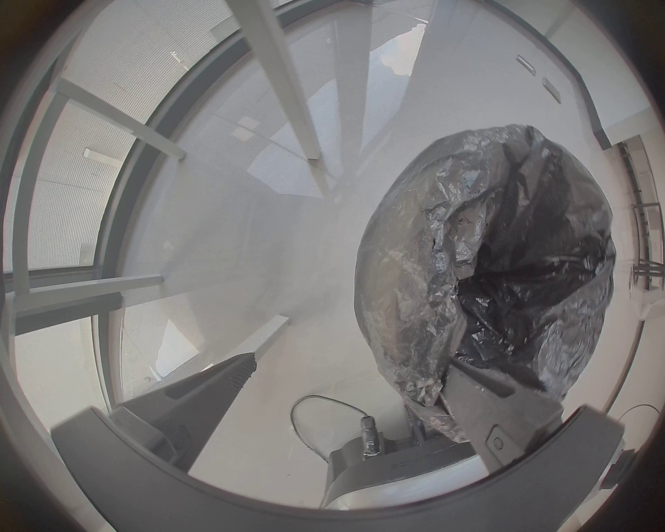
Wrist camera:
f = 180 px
In camera coordinates, pixel (274, 325) has a depth of 11.4 inches.
A string stretched from pixel (274, 325) to pixel (224, 177) would measure 12.9 inches.
In camera coordinates, pixel (319, 364) has a depth of 13.2 inches.
Pixel (177, 335) lies at a distance from pixel (351, 193) of about 22.0 inches.
